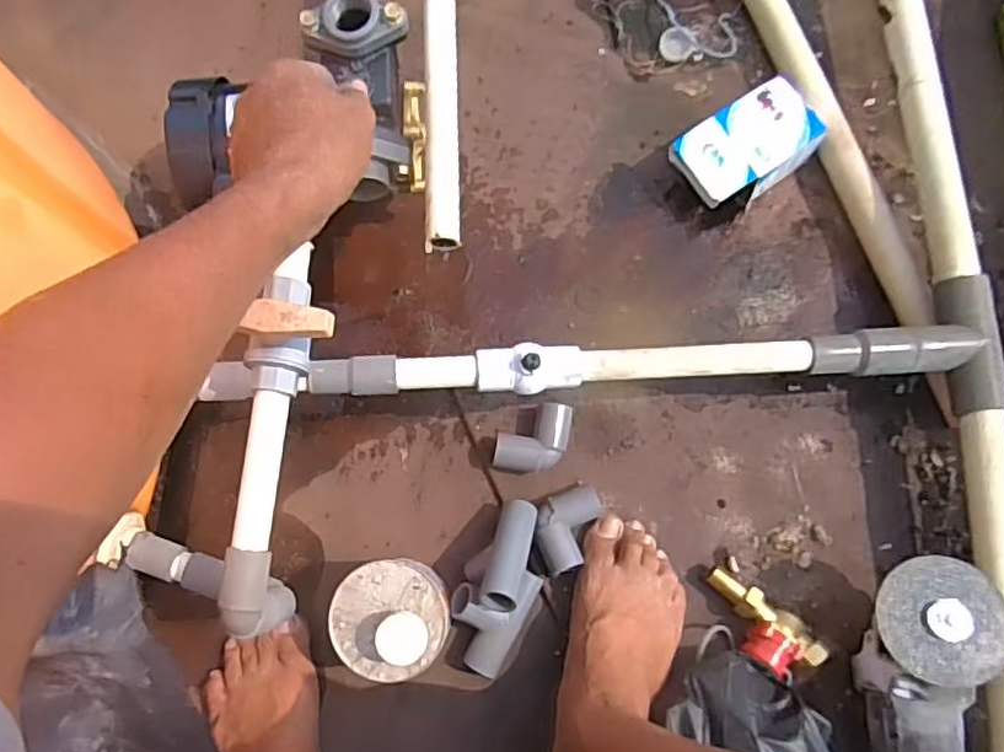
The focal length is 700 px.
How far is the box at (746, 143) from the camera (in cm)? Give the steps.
Endpoints: (688, 186), (808, 106)
True span ≈ 14.2 cm
Span in pixels = sqrt((808 - 688)^2 + (186 - 106)^2) = 144 px
Distance = focal length * true span / span in pixels = 700 * 14.2 / 144 = 69.0 cm
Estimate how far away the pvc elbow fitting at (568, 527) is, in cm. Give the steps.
Endpoints: (590, 486), (551, 579)
True span ≈ 9.5 cm
Span in pixels = sqrt((590 - 551)^2 + (579 - 486)^2) = 101 px
Distance = focal length * true span / span in pixels = 700 * 9.5 / 101 = 65.8 cm
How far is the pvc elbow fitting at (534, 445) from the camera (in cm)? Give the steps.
Endpoints: (495, 438), (569, 438)
True span ≈ 7.1 cm
Span in pixels = 569 - 495 = 74 px
Distance = focal length * true span / span in pixels = 700 * 7.1 / 74 = 67.2 cm
